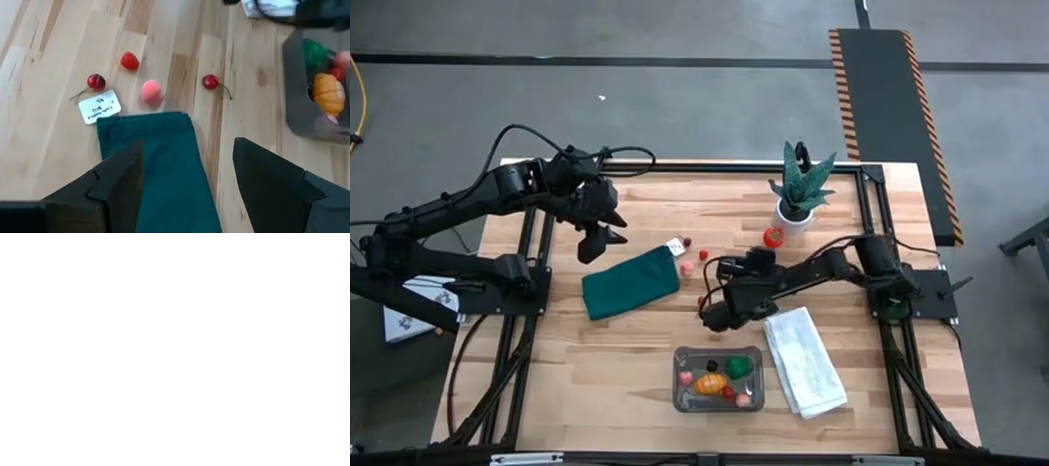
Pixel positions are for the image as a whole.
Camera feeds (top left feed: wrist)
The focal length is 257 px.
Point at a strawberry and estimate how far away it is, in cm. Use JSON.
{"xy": [130, 60], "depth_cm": 36.0}
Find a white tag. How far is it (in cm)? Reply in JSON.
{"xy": [100, 106], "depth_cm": 34.3}
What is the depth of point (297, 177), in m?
0.070
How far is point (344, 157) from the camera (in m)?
0.400
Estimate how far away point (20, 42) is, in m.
0.353
